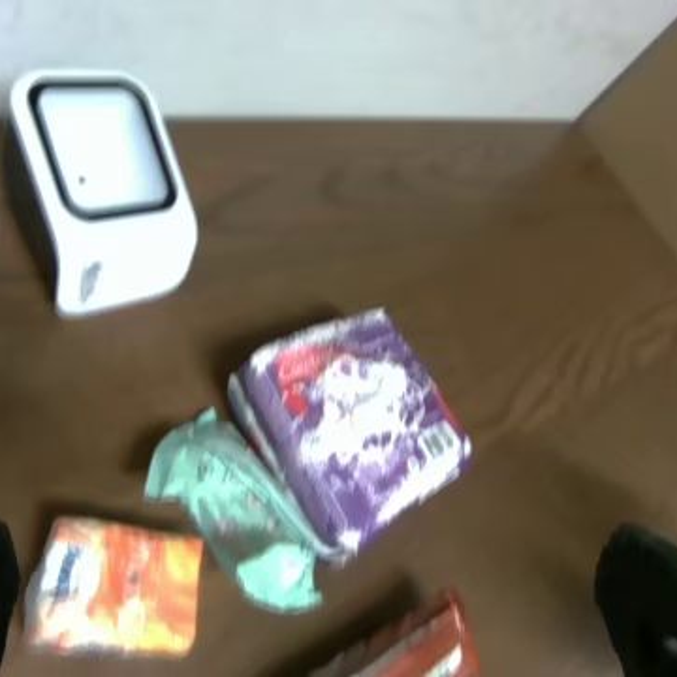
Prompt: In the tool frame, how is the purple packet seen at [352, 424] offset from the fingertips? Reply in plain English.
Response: Using the gripper's own axes, the move from the fingertips to the purple packet seen at [352, 424] is 2.8 cm to the right, 12.3 cm down and 21.9 cm forward.

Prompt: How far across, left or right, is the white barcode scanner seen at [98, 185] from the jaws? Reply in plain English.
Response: Close to 11.6 cm to the left.

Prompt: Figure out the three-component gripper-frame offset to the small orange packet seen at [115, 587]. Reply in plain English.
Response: Estimate: 8.5 cm to the left, 15.1 cm down and 12.7 cm forward.

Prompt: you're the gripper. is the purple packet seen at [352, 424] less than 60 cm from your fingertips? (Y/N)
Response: Y

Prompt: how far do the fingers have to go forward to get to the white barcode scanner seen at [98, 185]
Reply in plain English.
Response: The white barcode scanner seen at [98, 185] is 27.6 cm ahead.

